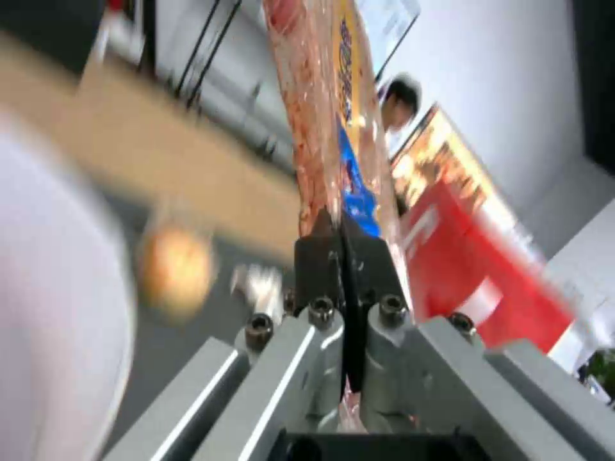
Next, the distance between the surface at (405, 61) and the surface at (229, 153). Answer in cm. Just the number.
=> 327.5
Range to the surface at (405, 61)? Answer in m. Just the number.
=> 3.443
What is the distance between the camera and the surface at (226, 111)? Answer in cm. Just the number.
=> 310.3
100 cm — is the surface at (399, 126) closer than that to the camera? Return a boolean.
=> false
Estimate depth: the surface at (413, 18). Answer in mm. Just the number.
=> 3152
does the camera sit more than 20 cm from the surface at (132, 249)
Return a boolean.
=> true
